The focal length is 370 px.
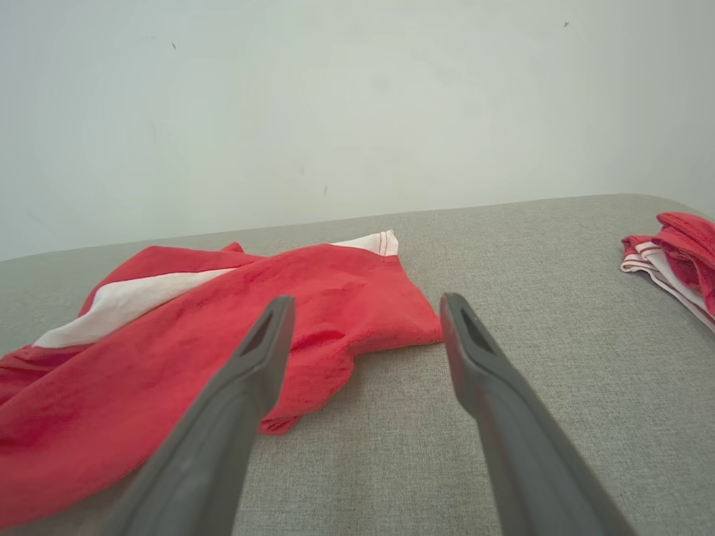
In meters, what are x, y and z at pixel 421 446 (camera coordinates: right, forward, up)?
(0.034, 0.185, -0.095)

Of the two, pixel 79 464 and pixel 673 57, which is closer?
pixel 79 464

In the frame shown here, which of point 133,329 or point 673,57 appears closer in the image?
point 133,329

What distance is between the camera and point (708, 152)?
0.56 metres

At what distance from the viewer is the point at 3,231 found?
767 millimetres

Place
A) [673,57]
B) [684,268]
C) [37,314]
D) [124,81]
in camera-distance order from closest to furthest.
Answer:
[684,268] < [37,314] < [673,57] < [124,81]

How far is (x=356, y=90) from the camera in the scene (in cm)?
59.2

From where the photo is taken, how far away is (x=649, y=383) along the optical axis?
19.3 cm

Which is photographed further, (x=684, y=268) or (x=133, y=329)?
(x=684, y=268)

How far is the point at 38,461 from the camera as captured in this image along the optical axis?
0.566ft

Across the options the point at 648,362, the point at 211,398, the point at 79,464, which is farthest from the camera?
the point at 648,362

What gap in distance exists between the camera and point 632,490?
15.0 centimetres

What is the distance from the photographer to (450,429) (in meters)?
0.19

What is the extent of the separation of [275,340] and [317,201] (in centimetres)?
60.2

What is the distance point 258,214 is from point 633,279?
595 millimetres

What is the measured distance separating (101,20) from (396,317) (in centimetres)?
68.5

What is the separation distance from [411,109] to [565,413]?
1.723ft

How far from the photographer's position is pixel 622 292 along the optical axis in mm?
262

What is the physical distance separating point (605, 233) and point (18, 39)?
0.89 meters

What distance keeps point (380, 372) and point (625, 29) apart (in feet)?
2.04

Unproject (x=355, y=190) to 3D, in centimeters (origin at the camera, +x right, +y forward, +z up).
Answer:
(-0.3, 66.0, 13.7)

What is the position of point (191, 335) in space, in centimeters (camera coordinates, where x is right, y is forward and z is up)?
(-9.4, 20.8, -3.8)

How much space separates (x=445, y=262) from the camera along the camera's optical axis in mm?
332
